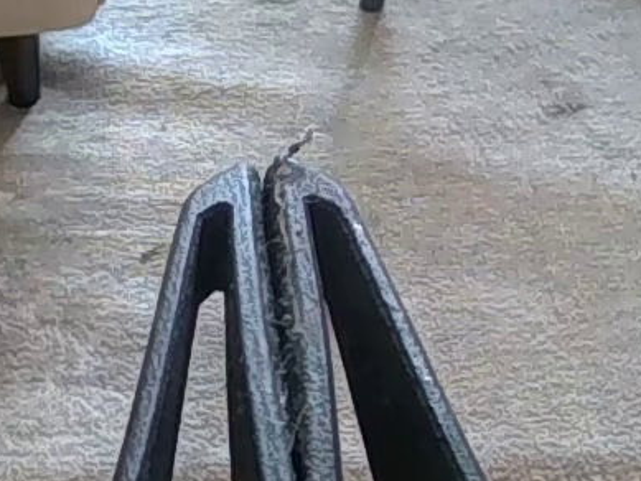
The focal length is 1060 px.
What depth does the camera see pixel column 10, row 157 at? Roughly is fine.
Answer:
Approx. 1.01 meters
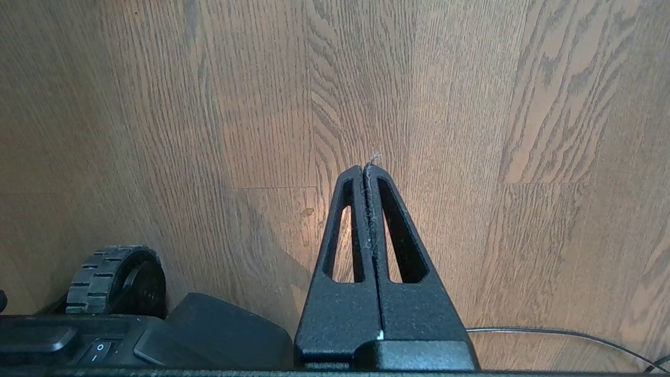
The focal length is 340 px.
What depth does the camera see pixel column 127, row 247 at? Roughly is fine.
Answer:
Approx. 0.48 meters
